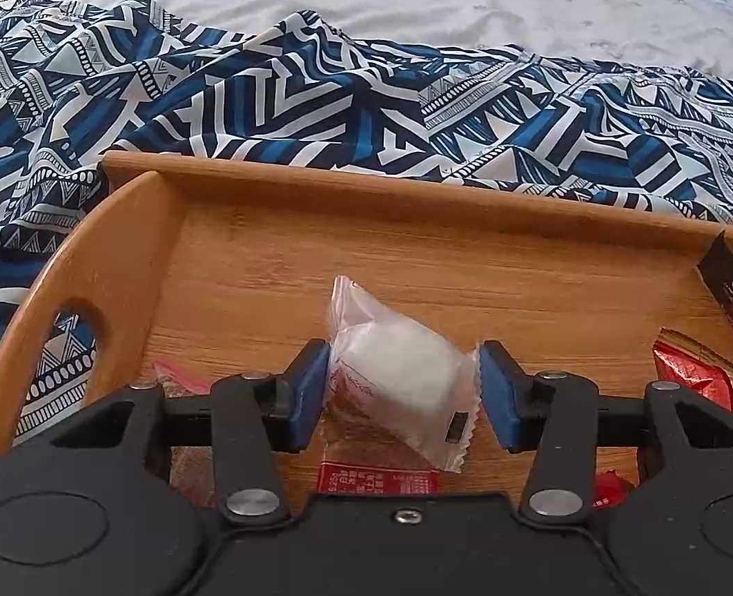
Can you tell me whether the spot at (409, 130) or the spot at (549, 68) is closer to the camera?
spot at (409, 130)

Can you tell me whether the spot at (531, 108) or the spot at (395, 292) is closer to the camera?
spot at (395, 292)

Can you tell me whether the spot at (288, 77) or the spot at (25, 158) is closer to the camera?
spot at (25, 158)

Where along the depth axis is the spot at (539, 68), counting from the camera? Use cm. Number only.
35.6

